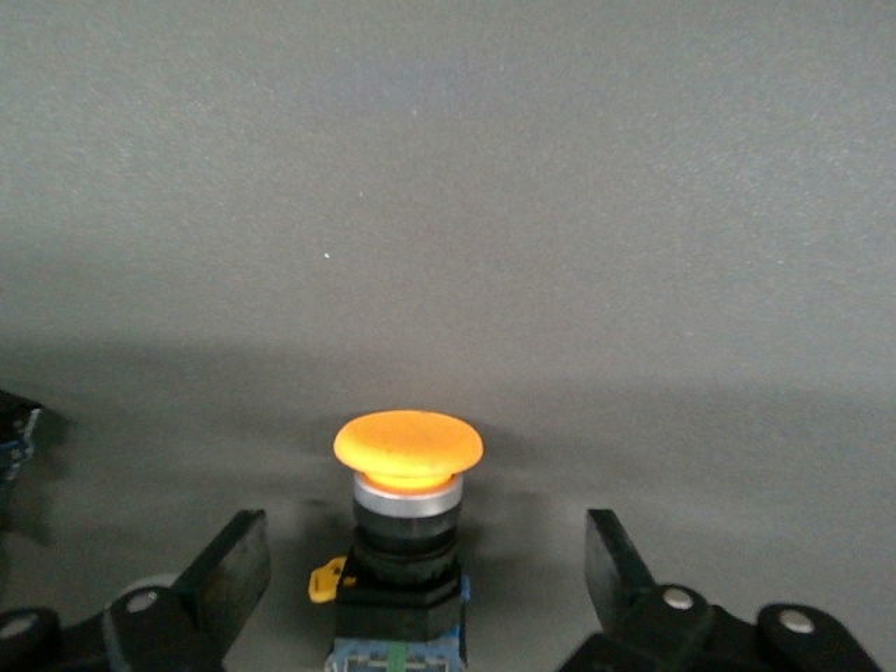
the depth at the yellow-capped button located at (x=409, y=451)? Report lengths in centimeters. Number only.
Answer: 13.8
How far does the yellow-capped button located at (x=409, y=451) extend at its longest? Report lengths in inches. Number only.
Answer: 1.5
